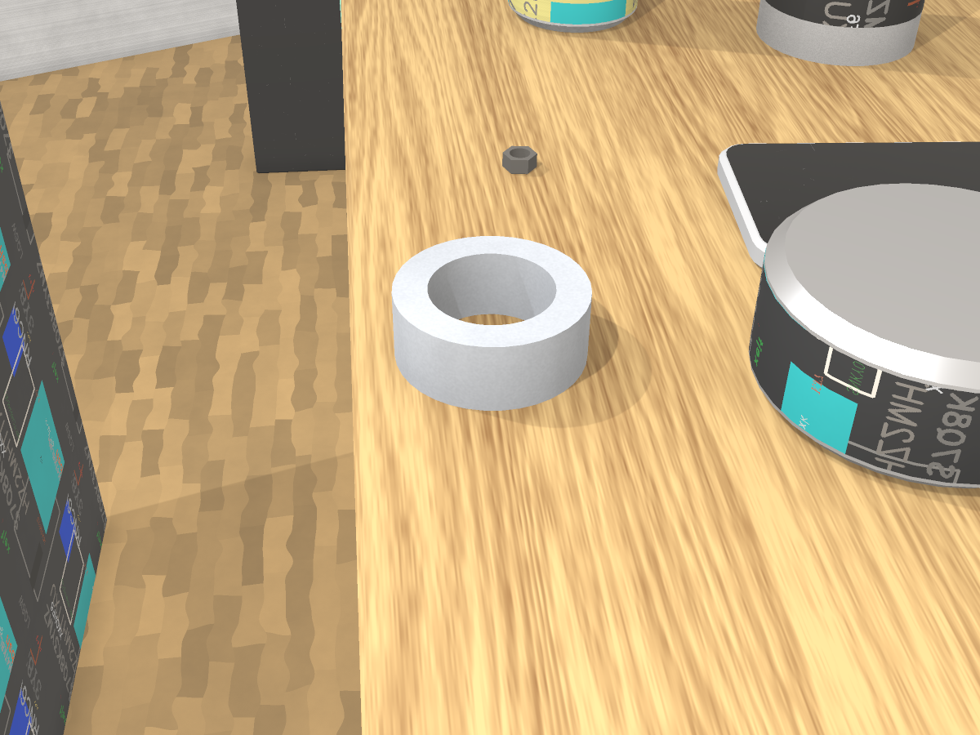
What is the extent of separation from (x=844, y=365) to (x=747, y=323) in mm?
61

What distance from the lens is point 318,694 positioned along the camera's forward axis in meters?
1.361

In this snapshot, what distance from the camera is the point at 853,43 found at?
17.68 inches

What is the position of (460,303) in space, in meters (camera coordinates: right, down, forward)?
(-0.008, -0.017, 0.316)

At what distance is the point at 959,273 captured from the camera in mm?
275

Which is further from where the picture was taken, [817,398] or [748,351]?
[748,351]

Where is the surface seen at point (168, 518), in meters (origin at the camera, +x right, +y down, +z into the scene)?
(-0.423, 0.199, 1.582)

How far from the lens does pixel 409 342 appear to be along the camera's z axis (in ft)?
0.948

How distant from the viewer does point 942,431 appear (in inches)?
10.06

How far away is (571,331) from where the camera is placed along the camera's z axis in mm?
286

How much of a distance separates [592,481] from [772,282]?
0.205 ft

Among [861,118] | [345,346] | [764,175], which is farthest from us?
[345,346]

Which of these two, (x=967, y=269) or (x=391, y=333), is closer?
(x=967, y=269)

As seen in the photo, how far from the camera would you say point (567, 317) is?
0.943 ft

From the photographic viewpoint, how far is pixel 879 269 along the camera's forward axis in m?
0.276

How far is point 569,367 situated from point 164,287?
182.0 centimetres

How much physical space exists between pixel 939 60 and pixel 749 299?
193 millimetres
